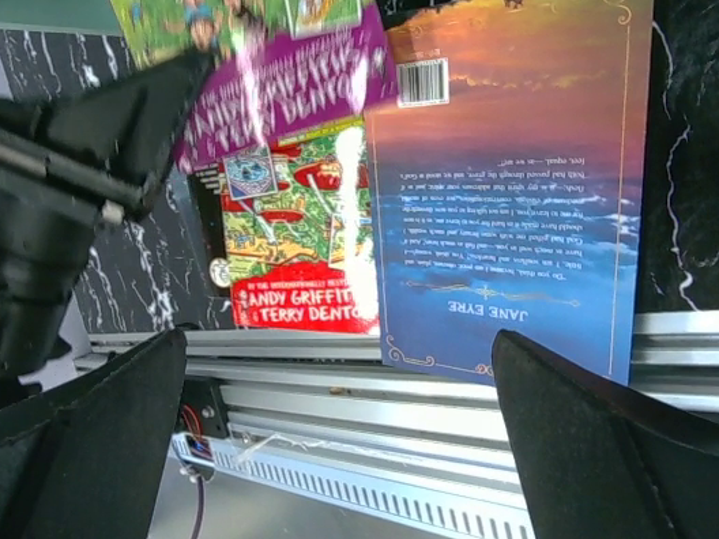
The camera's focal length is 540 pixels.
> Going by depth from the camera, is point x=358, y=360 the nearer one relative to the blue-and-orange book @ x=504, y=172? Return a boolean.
false
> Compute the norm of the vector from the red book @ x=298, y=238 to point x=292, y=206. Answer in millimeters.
23
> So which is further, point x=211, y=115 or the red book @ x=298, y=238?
red book @ x=298, y=238
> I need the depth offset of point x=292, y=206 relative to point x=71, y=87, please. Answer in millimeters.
-247
